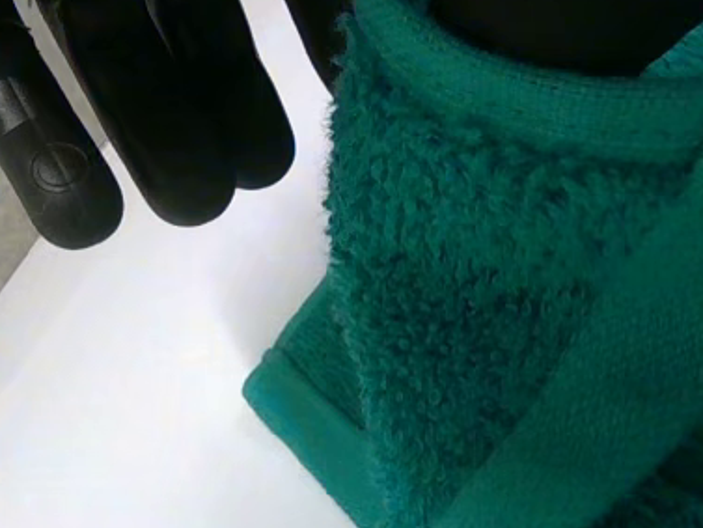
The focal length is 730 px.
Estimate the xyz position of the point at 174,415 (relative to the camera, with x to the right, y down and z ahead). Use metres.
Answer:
(-0.059, 0.050, 0.241)

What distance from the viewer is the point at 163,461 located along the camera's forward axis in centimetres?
23.1

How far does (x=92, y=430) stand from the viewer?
0.911 feet

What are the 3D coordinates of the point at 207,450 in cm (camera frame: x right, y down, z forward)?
(-4.3, 5.6, 21.7)

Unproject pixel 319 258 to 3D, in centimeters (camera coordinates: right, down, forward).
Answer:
(-1.0, -0.2, 23.0)

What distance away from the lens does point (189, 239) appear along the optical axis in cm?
31.3

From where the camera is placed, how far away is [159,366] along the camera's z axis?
268mm

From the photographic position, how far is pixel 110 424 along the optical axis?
0.27 metres

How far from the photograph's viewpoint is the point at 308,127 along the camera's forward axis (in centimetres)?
28.9

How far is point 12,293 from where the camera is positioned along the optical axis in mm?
503

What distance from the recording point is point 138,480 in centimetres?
23.6

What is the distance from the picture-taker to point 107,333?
1.050ft
